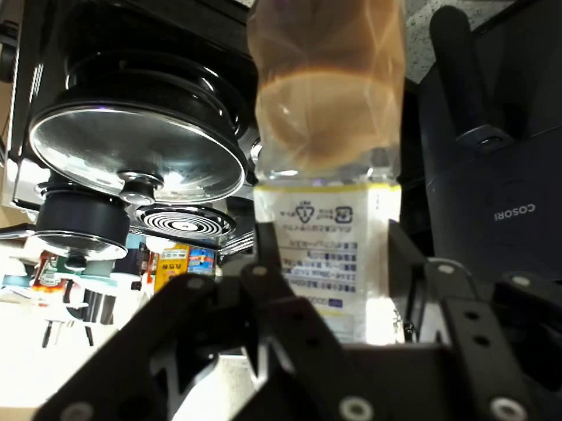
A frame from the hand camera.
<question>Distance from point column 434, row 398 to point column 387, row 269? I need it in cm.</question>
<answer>7.5</answer>
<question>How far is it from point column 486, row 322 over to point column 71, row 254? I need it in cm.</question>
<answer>92.1</answer>
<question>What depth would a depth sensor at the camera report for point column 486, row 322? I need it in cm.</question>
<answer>10.0</answer>
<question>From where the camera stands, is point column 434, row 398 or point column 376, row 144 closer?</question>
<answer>point column 434, row 398</answer>
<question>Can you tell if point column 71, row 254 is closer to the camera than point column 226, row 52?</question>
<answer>no</answer>
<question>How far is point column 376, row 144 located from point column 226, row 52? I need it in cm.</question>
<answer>34.3</answer>
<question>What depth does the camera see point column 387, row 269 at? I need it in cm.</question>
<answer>15.7</answer>
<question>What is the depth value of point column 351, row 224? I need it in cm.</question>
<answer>14.9</answer>
